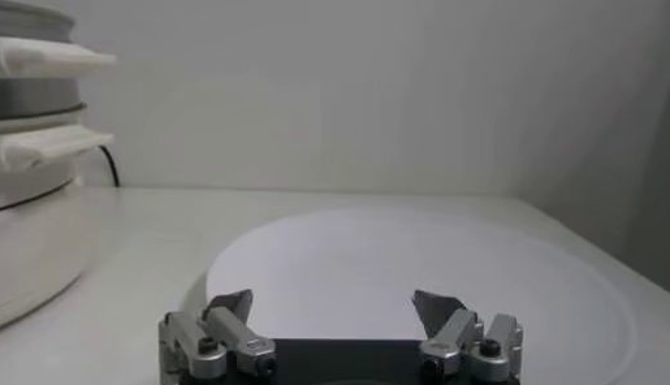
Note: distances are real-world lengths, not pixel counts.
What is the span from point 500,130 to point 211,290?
0.521m

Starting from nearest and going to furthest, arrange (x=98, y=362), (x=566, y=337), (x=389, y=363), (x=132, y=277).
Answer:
(x=389, y=363), (x=98, y=362), (x=566, y=337), (x=132, y=277)

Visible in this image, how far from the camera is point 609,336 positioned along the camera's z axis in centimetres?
28.4

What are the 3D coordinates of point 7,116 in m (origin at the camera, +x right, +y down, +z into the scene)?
(-0.216, -0.050, 0.268)

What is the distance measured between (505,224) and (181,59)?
0.508 m

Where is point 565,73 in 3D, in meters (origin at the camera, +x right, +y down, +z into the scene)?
(0.340, -0.176, 0.645)

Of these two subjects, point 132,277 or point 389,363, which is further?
point 132,277

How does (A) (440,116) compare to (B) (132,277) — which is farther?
(A) (440,116)

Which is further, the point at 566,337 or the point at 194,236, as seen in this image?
the point at 194,236

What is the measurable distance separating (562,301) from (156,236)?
409mm

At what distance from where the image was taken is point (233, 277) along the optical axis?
0.346 metres

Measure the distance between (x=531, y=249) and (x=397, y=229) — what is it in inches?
5.37

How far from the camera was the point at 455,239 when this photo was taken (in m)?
0.466

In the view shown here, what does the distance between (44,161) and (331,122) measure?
42.8cm

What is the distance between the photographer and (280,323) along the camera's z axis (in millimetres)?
309

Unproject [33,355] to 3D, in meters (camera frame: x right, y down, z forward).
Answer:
(-0.202, 0.109, 0.272)

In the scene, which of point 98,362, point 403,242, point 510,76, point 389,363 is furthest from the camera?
point 510,76

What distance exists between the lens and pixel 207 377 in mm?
136

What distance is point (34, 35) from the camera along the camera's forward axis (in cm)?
28.3

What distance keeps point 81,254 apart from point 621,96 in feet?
2.450

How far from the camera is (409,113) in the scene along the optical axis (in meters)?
0.651

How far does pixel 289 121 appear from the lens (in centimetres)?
64.6

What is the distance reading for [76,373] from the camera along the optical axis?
258 millimetres
